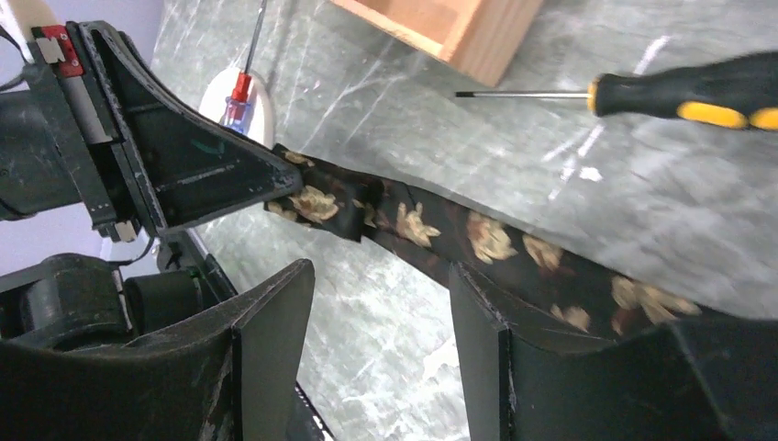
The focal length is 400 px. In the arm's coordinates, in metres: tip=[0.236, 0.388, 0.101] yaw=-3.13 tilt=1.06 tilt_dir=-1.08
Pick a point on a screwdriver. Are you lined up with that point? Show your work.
Screwdriver: pixel (719, 94)
Where the gripper would land, going straight down: (479, 256)
Offset right in the image: about 0.099 m
Offset up in the image: about 0.062 m
Image right, in the arm's axes = (cos(yaw), sin(yaw)) = (cos(-3.13), sin(-3.13)) = (-1.000, -0.012)
Image up, in the arm's axes = (-sin(yaw), cos(yaw)) = (0.012, -1.000)
Move = offset right * image right + offset up * image up = 0.099 * (-1.000, -0.012) + 0.062 * (0.012, -1.000) = (-0.098, -0.063) m
New position = tip + move = (0.236, 0.388) + (-0.098, -0.063) = (0.138, 0.325) m
Length of the move = sqrt((-0.098)^2 + (-0.063)^2) = 0.117 m
Lined up (within 0.02 m)? 0.117 >= 0.02, so no
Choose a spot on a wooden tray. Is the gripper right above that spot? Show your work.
Wooden tray: pixel (468, 32)
Where the gripper would land, going straight down: (479, 256)
Offset right in the image: about 0.016 m (as if seen from straight overhead; perspective puts the point's pixel left of the landing spot)
Offset up in the image: about 0.099 m
Image right, in the arm's axes = (cos(yaw), sin(yaw)) = (cos(-3.13), sin(-3.13)) = (-1.000, -0.012)
Image up, in the arm's axes = (-sin(yaw), cos(yaw)) = (0.012, -1.000)
Move = offset right * image right + offset up * image up = 0.016 * (-1.000, -0.012) + 0.099 * (0.012, -1.000) = (-0.015, -0.099) m
New position = tip + move = (0.236, 0.388) + (-0.015, -0.099) = (0.221, 0.289) m
Length of the move = sqrt((-0.015)^2 + (-0.099)^2) = 0.100 m
Lined up (within 0.02 m)? 0.100 >= 0.02, so no
